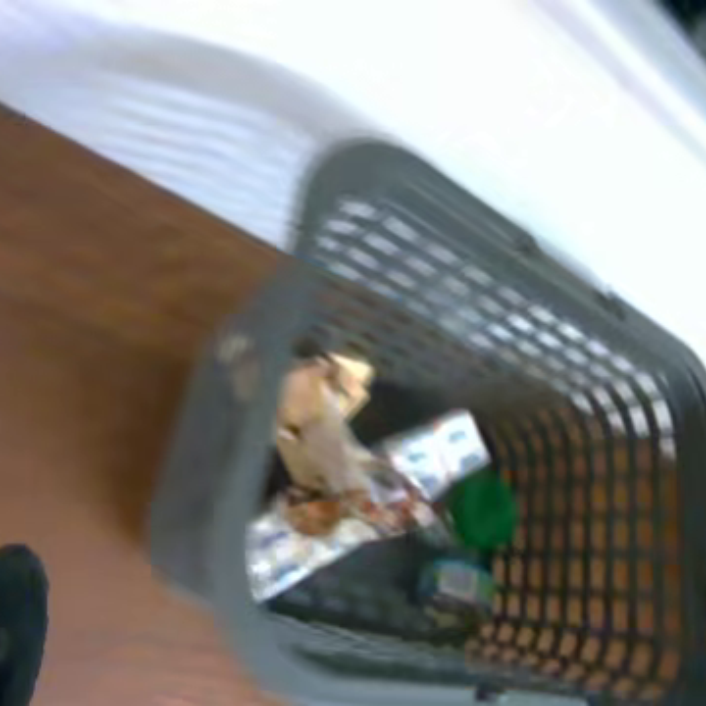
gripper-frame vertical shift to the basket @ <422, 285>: 9.6 centimeters down
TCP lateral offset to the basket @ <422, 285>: 1.4 centimeters to the right
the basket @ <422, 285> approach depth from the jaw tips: 39.4 centimeters
